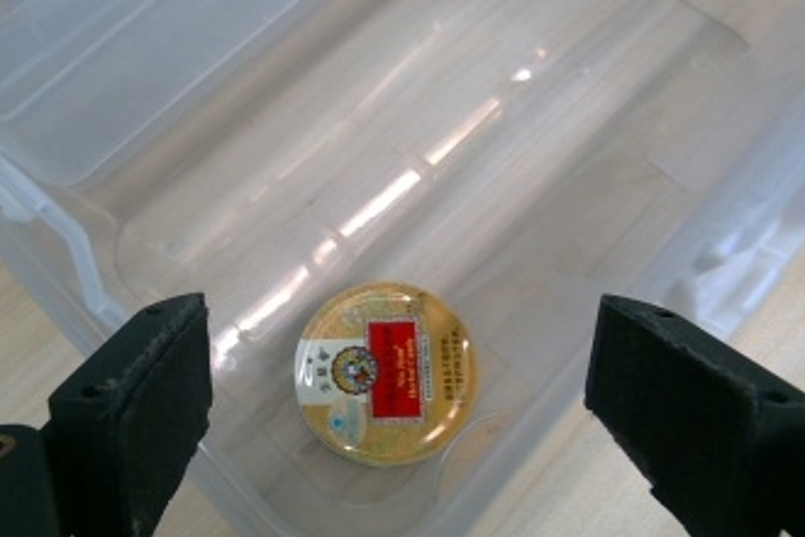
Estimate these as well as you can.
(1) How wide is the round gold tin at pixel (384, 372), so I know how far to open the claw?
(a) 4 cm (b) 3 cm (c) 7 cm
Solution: c
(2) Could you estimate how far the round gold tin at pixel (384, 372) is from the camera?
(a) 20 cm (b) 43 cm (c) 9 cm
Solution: a
